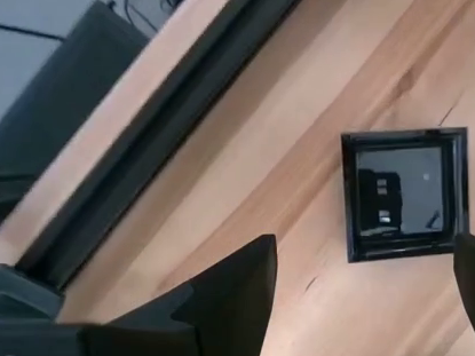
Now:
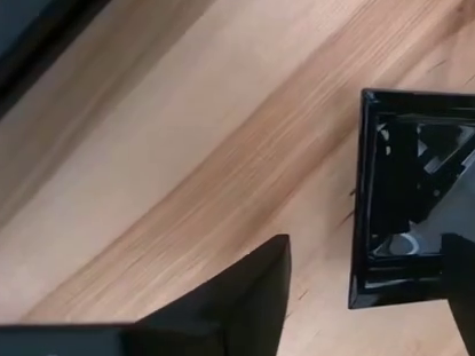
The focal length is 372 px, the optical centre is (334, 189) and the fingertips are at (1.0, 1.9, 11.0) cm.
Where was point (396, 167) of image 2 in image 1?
[370, 177]
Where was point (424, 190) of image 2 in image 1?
[393, 194]
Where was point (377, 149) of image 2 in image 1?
[358, 169]
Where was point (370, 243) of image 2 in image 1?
[361, 227]
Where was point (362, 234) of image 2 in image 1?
[353, 222]
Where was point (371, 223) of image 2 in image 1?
[359, 213]
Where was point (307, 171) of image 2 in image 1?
[320, 184]
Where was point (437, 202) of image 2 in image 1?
[404, 201]
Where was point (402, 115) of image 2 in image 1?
[371, 146]
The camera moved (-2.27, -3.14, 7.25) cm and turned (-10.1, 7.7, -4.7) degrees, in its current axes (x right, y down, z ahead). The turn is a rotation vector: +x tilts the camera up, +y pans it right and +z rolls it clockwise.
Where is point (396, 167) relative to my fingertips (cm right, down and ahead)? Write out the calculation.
Same point in image 1: (370, 177)
Lens distortion: small
Corrected for the turn = (370, 177) rotated by (10.1, -7.7, 4.7) degrees = (324, 111)
Shift in x = 324 - 396 = -72 px
Pixels from centre = 324 - 334 = -10 px
Depth = (focal length · move right - pixels from centre · move ahead) / shift = (372 · (-2.27) - (-10) · 7.25) / (-72) = (-844.44 - (-72.5)) / (-72) = -771.94 / (-72) = 10.7 cm
Right of the camera = (x - centre x) · depth / focal length = (396 - 334) · 10.7 / 372 = 1.8 cm
Down from the camera = (y - centre y) · depth / focal length = (167 - 189) · 10.7 / 372 = -0.6 cm
From the fingertips = (right, down, depth) - fingertips = (1.8, -0.6, 10.7) - (1.0, 1.9, 11.0) = (0.8, -2.5, -0.3) cm
Between the fingers? no
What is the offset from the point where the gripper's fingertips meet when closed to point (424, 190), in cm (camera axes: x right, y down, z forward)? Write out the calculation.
Same point in image 1: (393, 194)
Lens distortion: small
Corrected for the turn = (393, 194) rotated by (10.1, -7.7, 4.7) degrees = (345, 131)
Shift in x = 345 - 424 = -79 px
Pixels from centre = 345 - 334 = 11 px
Depth = (focal length · move right - pixels from centre · move ahead) / shift = (372 · (-2.27) - 11 · 7.25) / (-79) = (-844.44 - 79.75) / (-79) = -924.19 / (-79) = 11.7 cm
Right of the camera = (x - centre x) · depth / focal length = (424 - 334) · 11.7 / 372 = 2.8 cm
Down from the camera = (y - centre y) · depth / focal length = (190 - 189) · 11.7 / 372 = 0.0 cm
From the fingertips = (right, down, depth) - fingertips = (2.8, 0.0, 11.7) - (1.0, 1.9, 11.0) = (1.8, -1.9, 0.7) cm
Between the fingers? maybe
